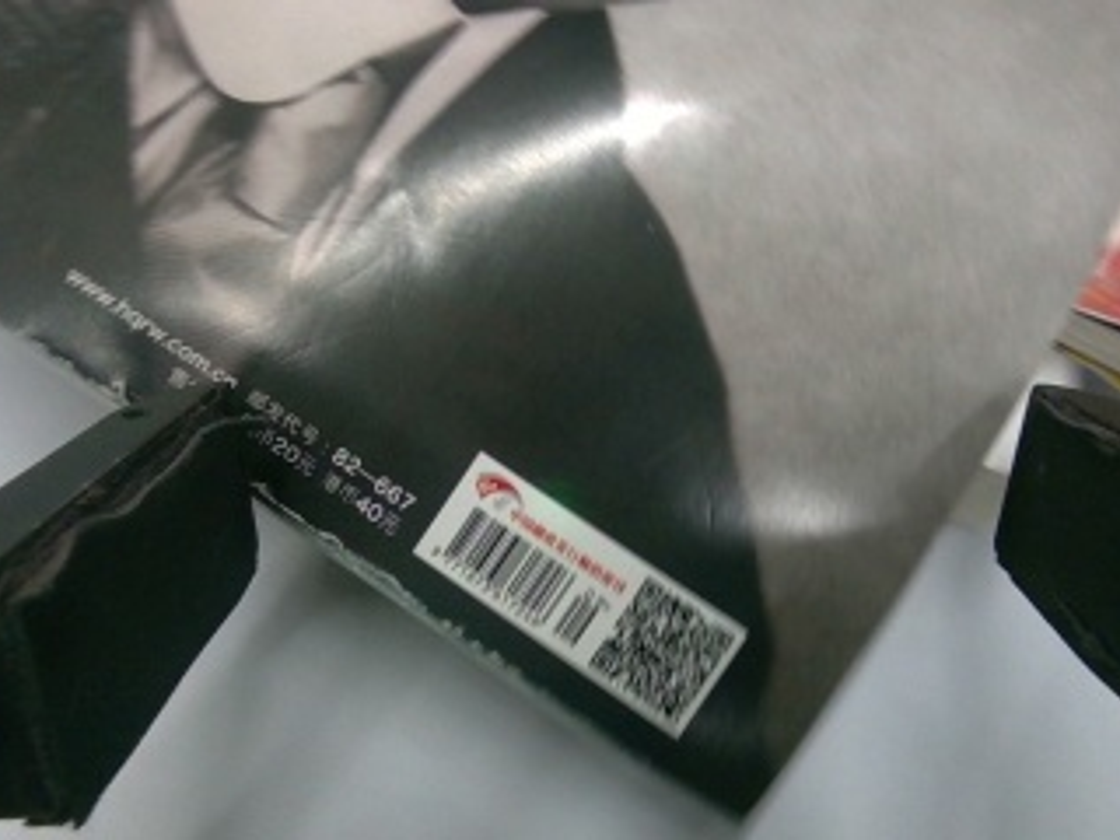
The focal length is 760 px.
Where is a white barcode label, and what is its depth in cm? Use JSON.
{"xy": [624, 624], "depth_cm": 8.4}
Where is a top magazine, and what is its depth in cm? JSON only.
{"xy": [589, 260], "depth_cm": 9.1}
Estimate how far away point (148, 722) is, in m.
0.068
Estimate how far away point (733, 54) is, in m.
0.098
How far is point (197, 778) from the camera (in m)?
0.098
